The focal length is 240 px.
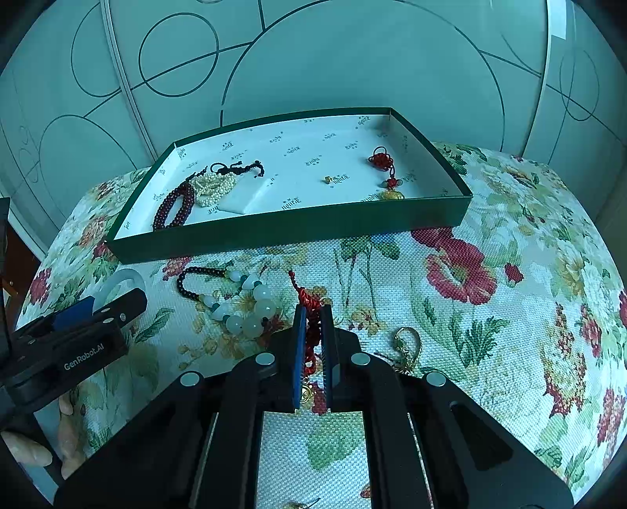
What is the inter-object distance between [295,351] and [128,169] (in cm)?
54.0

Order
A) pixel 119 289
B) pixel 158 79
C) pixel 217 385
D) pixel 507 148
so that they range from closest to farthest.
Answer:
pixel 217 385 → pixel 119 289 → pixel 158 79 → pixel 507 148

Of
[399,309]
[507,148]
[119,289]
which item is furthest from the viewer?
[507,148]

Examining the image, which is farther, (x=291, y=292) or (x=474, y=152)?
(x=474, y=152)

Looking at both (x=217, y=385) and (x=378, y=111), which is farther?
(x=378, y=111)

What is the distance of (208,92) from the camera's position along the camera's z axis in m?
0.29

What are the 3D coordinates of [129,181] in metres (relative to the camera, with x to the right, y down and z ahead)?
(-0.325, -0.125, 0.321)

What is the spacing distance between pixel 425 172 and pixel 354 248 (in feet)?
0.41

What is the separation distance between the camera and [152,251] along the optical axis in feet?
0.59

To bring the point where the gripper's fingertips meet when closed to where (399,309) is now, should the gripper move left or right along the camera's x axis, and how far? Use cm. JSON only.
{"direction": "right", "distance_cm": 5.4}

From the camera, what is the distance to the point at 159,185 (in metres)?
0.27

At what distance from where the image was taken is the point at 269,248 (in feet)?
0.62

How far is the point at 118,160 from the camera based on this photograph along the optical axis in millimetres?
364

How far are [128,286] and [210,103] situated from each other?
294 millimetres

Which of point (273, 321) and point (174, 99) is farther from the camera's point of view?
point (174, 99)

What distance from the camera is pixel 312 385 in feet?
0.40

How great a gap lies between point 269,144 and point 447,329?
11.85 inches

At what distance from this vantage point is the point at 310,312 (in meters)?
0.12

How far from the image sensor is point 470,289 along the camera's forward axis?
5.81 inches

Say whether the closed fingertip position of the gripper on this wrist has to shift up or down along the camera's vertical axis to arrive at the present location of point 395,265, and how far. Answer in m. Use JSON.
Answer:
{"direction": "up", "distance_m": 0.027}

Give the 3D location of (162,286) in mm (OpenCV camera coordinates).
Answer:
(-128, 28, 174)

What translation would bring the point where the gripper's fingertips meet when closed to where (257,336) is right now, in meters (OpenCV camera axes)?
(-0.036, 0.015, 0.010)

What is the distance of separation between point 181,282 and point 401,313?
16.5 cm

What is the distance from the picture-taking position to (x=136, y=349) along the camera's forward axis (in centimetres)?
13.8

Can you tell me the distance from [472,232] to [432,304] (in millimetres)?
89

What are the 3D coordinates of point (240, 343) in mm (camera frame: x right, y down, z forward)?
(-46, 57, 141)

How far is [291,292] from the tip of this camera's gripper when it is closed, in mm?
38
